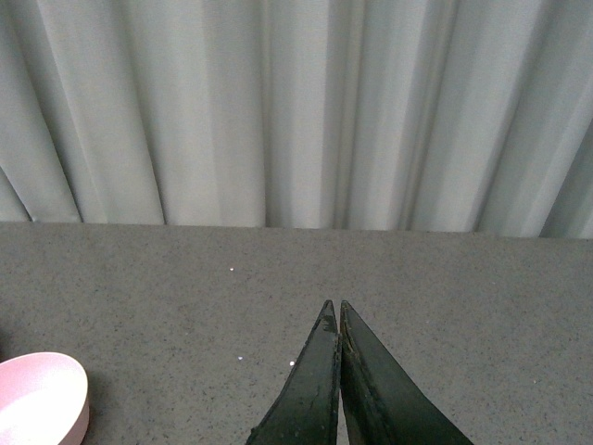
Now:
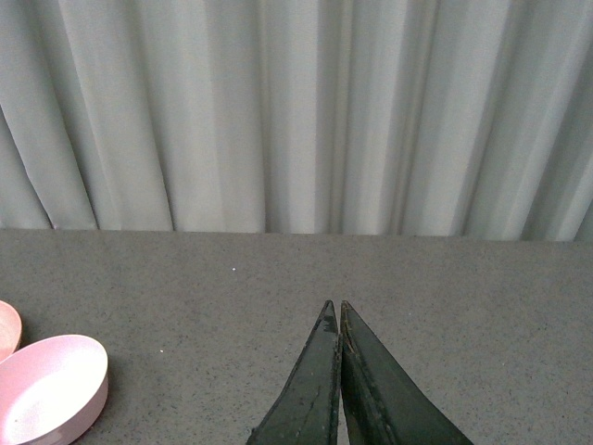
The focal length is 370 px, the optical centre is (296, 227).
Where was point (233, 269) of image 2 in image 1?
[231, 269]
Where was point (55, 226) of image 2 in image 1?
[33, 219]
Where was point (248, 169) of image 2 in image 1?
[248, 158]
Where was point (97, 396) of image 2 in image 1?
[77, 425]
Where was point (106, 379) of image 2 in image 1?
[86, 404]
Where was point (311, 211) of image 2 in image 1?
[316, 205]
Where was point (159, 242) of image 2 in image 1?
[149, 238]
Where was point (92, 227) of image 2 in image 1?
[74, 220]
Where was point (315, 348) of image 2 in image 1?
on the gripper
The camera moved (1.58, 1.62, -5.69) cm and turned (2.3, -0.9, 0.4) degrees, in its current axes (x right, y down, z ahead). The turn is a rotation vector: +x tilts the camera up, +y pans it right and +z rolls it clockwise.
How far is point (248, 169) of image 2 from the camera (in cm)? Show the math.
Match in image 1: (248, 158)
Lens distortion: small
With the camera's turn undone = (248, 158) rotated by (-2.3, 0.9, -0.4) degrees = (254, 174)
Parallax in x = 254 − 248 = 6 px, too small to triangulate
Depth by eye ≈ 63.6 cm
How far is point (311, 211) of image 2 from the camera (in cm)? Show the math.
Match in image 1: (316, 205)
Lens distortion: small
With the camera's turn undone = (316, 205) rotated by (-2.3, 0.9, -0.4) degrees = (322, 220)
Parallax in x = 322 − 311 = 11 px
Pixels from centre = 322 − 296 = 26 px
Depth = (focal length × move right − pixels from centre × move ahead) / parallax = (370 × 1.58 − 26 × (-5.69)) / 11 = (584.6 − (-147.94)) / 11 = 732.54 / 11 = 66.6 cm
